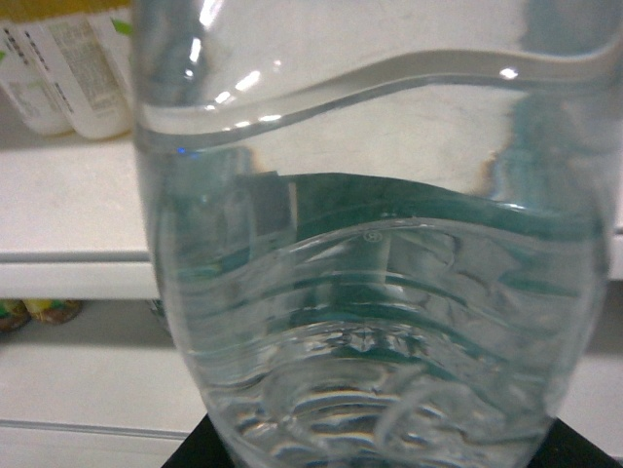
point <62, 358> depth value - 0.551 m.
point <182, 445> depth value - 0.065 m.
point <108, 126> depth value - 0.349 m.
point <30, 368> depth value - 0.544 m.
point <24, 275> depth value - 0.262 m.
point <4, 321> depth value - 0.577 m.
